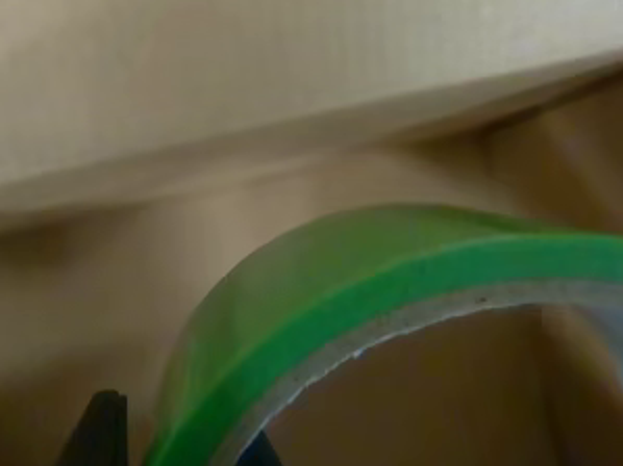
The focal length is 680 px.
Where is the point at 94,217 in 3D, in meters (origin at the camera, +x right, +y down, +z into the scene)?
(-0.069, -0.005, 0.210)

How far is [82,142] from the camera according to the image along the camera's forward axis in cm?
11.3

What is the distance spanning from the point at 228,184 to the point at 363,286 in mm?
157

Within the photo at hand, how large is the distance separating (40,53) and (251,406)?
73 millimetres

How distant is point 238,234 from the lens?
0.221 metres

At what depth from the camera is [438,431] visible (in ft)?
0.772

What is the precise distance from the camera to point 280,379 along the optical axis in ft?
0.208

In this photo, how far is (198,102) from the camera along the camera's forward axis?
11.7cm

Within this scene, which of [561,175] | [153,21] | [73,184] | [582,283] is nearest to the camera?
[582,283]

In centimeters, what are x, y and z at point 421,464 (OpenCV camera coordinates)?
(3.4, 7.4, 23.4)

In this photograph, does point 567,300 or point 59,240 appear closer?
point 567,300

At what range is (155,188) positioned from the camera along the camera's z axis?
186mm

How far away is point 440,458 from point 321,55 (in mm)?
159

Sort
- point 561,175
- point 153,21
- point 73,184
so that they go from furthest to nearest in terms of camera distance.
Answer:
point 561,175 → point 73,184 → point 153,21

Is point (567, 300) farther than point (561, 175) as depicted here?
No

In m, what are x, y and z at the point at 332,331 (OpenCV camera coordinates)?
(0.002, 0.009, 0.063)

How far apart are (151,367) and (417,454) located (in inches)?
3.57

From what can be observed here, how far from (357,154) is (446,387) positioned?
82mm

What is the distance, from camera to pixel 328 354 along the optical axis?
0.064m

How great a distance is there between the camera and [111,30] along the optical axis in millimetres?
107

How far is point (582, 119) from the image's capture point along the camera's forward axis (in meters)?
0.190
